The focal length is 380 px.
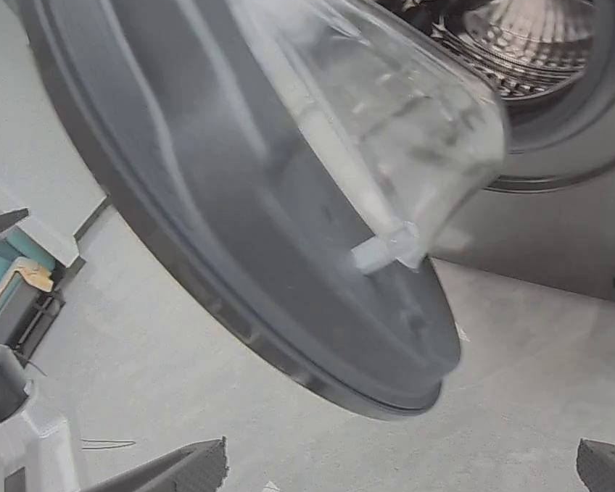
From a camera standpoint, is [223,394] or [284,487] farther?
[223,394]

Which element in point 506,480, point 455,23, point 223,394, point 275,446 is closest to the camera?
point 506,480

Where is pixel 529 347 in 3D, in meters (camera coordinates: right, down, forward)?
(0.335, 0.159, 0.503)

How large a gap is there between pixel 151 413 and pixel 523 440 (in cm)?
97.6

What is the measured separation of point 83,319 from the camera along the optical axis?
1962mm

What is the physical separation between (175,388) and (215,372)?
0.167 metres

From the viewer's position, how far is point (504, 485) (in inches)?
15.77

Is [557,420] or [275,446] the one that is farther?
[275,446]

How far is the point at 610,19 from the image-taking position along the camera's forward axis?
0.200 meters

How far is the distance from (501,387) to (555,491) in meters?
0.173

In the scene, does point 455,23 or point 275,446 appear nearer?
point 455,23

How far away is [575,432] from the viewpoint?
38.2 cm

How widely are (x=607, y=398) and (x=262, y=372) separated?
2.255ft

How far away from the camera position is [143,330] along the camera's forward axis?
4.541ft

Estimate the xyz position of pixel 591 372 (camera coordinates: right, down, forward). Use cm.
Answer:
(39.0, 18.0, 41.6)

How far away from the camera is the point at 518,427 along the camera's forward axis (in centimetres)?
43.9

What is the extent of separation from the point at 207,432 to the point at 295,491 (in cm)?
31.4

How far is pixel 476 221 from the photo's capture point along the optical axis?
0.528 metres

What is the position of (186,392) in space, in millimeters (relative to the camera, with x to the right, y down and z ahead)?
(-336, 386, 981)

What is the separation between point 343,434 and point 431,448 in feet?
0.549

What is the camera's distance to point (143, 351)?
127.5 centimetres

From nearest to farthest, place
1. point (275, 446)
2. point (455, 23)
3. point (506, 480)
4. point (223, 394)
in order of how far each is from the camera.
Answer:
point (506, 480) → point (455, 23) → point (275, 446) → point (223, 394)

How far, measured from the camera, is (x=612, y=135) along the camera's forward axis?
0.889 ft
